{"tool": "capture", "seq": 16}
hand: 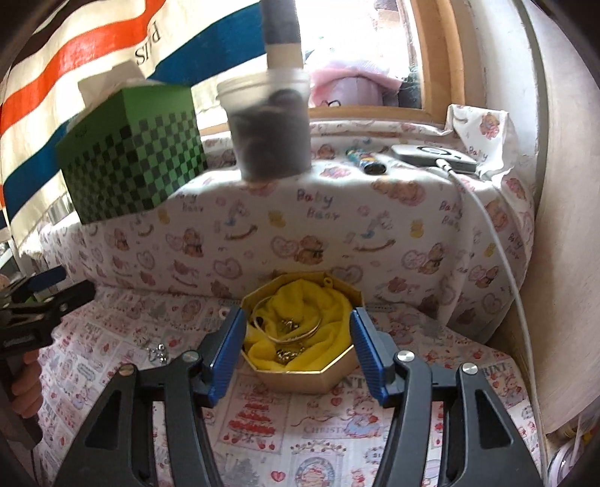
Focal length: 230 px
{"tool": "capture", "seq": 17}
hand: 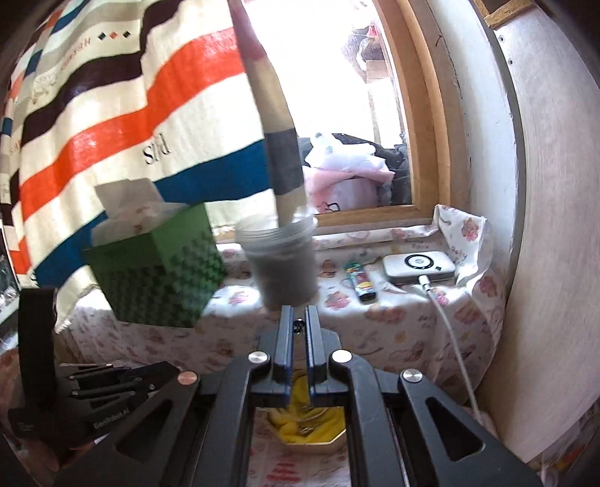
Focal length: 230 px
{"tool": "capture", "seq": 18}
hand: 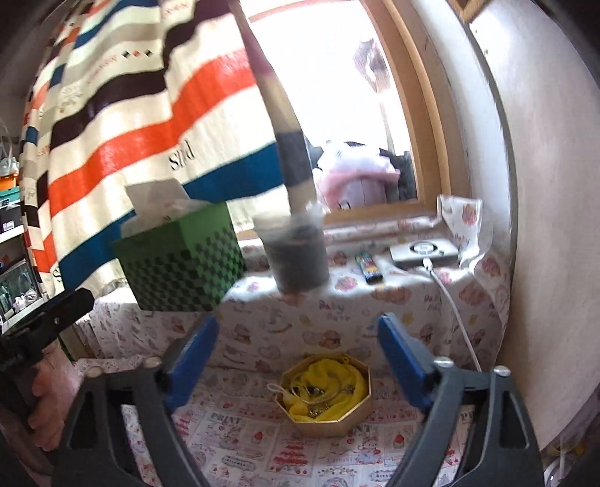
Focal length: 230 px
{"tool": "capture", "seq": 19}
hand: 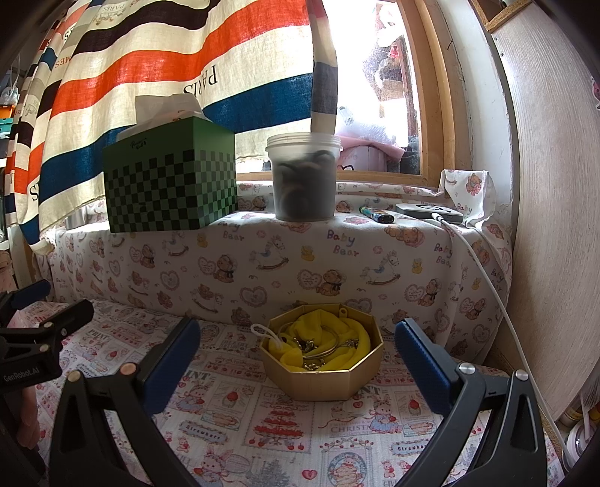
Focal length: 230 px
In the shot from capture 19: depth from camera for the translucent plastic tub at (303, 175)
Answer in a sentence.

The depth is 252 millimeters.

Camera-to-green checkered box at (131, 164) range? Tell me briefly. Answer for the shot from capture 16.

Around 166 millimeters.

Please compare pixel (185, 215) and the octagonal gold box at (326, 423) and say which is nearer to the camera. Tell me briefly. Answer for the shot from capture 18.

Looks like the octagonal gold box at (326, 423).

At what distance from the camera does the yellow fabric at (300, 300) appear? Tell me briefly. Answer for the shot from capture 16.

Depth: 234 millimeters.

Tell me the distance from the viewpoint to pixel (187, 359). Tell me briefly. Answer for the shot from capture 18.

Estimated at 74 millimeters.

